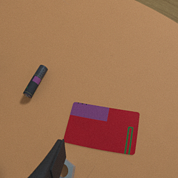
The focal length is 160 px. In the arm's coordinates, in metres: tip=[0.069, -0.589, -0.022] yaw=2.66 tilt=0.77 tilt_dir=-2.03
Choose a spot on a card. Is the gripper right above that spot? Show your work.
Card: pixel (102, 128)
Going straight down, the gripper lands at: (125, 157)
Error right in the image ~ -0.027 m
Error up in the image ~ 0.034 m
Image right, in the arm's axes = (cos(yaw), sin(yaw)) = (cos(2.66), sin(2.66)) = (-0.886, 0.463)
Image up, in the arm's axes = (-sin(yaw), cos(yaw)) = (-0.463, -0.886)
Move = error right * image right + error up * image up = -0.027 * (-0.886, 0.463) + 0.034 * (-0.463, -0.886) = (0.008, -0.043) m
Target = tip + move = (0.069, -0.589) + (0.008, -0.043) = (0.077, -0.632) m
Distance to move = sqrt(0.008**2 + (-0.043)**2) = 0.044 m
Lined up (within 0.02 m)? 0.044 >= 0.02, so no
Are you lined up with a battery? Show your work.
Battery: pixel (35, 81)
Going straight down, the gripper lands at: (125, 157)
Error right in the image ~ -0.121 m
Error up in the image ~ 0.091 m
Image right, in the arm's axes = (cos(yaw), sin(yaw)) = (cos(2.66), sin(2.66)) = (-0.886, 0.463)
Image up, in the arm's axes = (-sin(yaw), cos(yaw)) = (-0.463, -0.886)
Move = error right * image right + error up * image up = -0.121 * (-0.886, 0.463) + 0.091 * (-0.463, -0.886) = (0.065, -0.137) m
Target = tip + move = (0.069, -0.589) + (0.065, -0.137) = (0.134, -0.726) m
Distance to move = sqrt(0.065**2 + (-0.137)**2) = 0.152 m
Lined up (within 0.02 m)? 0.152 >= 0.02, so no
